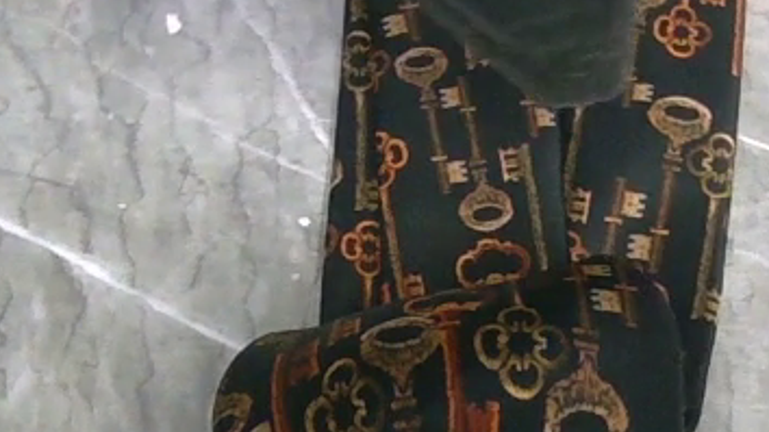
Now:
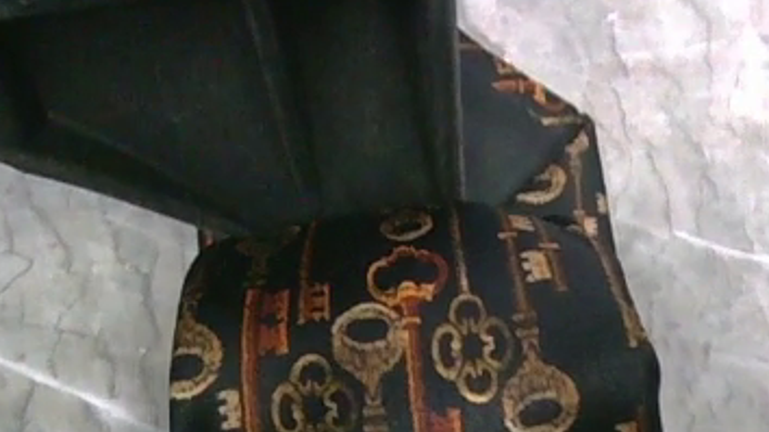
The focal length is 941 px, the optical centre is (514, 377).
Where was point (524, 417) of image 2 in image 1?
moved
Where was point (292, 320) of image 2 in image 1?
moved
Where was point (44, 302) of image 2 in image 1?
[18, 147]
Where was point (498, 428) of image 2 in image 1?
moved
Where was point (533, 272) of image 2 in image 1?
moved
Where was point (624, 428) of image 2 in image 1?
moved
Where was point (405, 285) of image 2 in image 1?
moved
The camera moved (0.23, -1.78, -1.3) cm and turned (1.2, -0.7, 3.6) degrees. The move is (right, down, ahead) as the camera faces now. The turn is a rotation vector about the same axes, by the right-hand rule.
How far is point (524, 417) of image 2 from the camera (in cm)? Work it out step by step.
In image 1: it moved, so can't triangulate
Estimated depth ≈ 11.9 cm
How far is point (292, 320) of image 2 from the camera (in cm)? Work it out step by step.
In image 1: it moved, so can't triangulate
Estimated depth ≈ 12.2 cm
